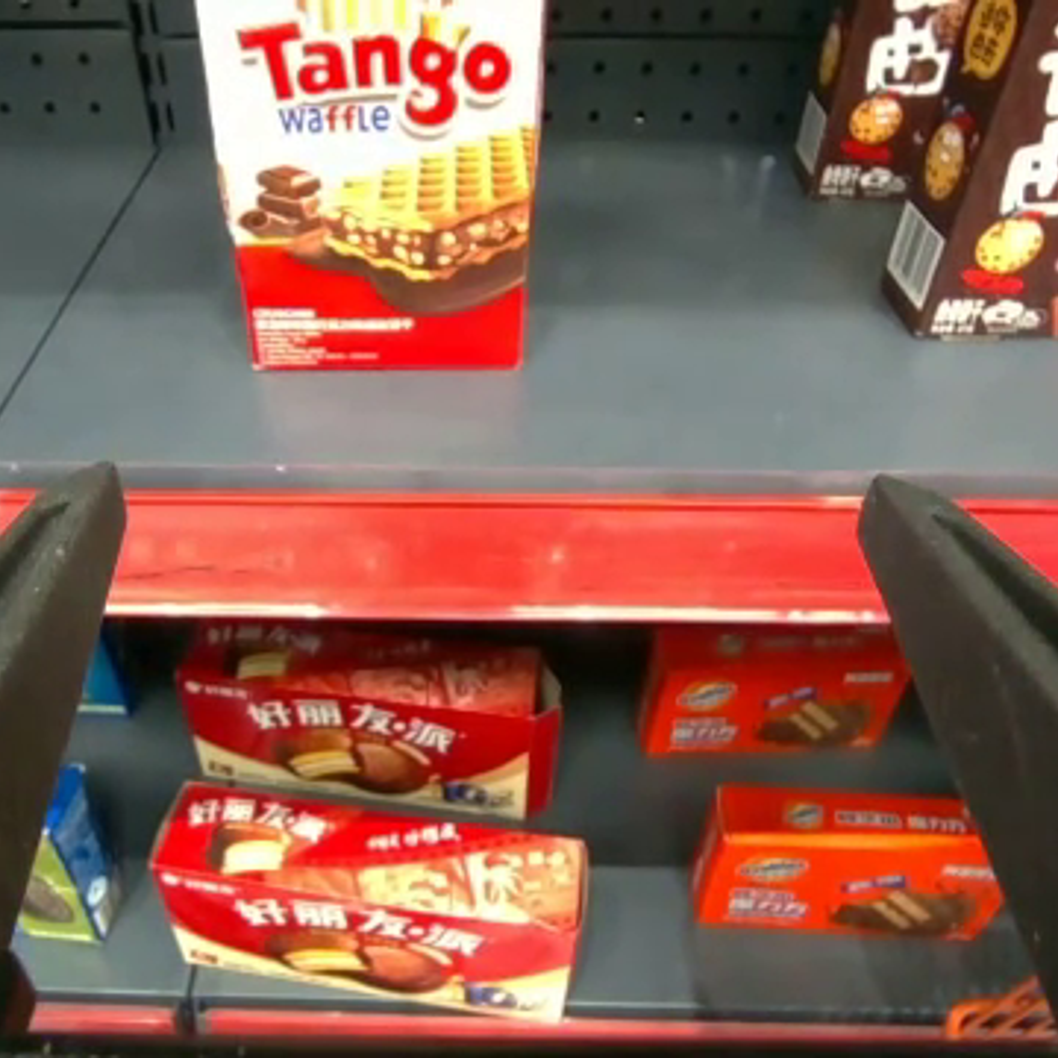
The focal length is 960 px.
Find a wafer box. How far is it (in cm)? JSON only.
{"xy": [412, 909], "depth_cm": 46.3}
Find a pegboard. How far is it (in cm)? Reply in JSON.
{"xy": [648, 89], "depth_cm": 46.6}
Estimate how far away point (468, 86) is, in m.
0.258
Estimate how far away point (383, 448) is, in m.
0.282
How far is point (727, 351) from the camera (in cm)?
32.5
